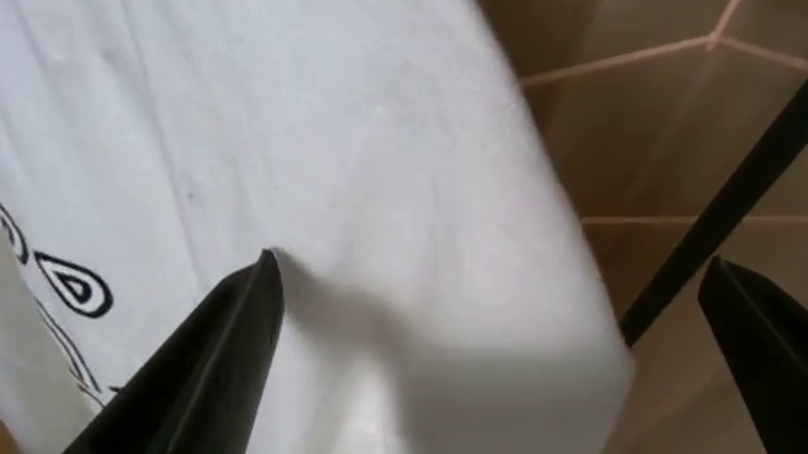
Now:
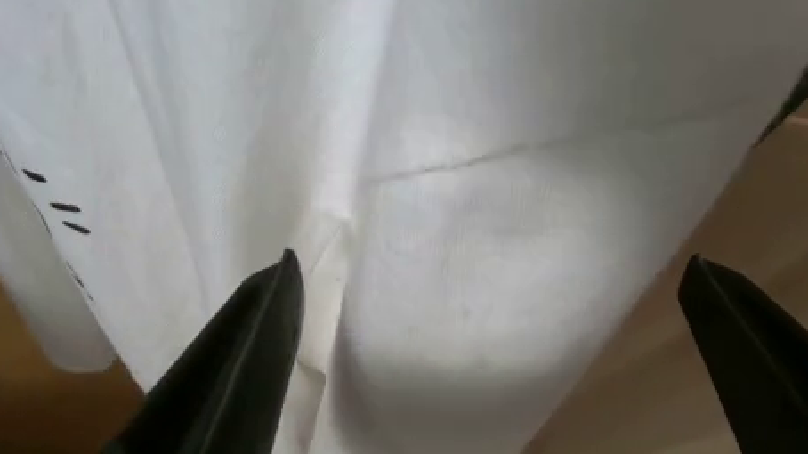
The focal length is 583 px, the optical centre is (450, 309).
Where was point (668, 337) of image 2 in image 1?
[688, 400]
